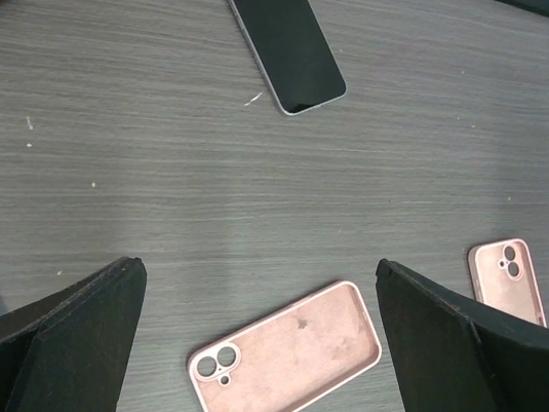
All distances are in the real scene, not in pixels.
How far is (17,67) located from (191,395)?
29.3cm

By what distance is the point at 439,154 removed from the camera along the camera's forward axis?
434 millimetres

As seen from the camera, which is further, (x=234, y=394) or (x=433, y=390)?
(x=234, y=394)

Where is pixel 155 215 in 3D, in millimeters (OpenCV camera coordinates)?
(-98, 8, 329)

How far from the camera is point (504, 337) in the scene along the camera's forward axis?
76mm

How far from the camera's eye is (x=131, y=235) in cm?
32.1

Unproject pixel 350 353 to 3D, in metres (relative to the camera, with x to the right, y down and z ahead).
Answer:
(0.069, 0.134, 0.360)

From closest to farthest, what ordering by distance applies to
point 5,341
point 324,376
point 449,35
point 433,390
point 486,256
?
point 5,341, point 433,390, point 324,376, point 486,256, point 449,35

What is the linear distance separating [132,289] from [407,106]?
1.231ft

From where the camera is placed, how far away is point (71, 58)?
0.329 m

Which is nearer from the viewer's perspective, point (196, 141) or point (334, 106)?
point (196, 141)

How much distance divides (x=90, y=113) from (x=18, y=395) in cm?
29.6

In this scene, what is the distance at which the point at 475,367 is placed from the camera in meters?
0.081

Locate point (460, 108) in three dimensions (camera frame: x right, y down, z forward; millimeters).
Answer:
(207, -109, 454)

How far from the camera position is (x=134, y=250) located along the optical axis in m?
0.320

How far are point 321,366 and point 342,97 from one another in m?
0.257

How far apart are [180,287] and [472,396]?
0.895 feet

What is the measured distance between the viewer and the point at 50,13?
12.99 inches

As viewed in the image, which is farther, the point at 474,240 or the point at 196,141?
the point at 474,240

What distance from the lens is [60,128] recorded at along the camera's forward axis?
0.317m

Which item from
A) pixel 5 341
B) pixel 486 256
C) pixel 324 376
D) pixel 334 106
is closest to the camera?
pixel 5 341

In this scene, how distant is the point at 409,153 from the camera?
0.422 m
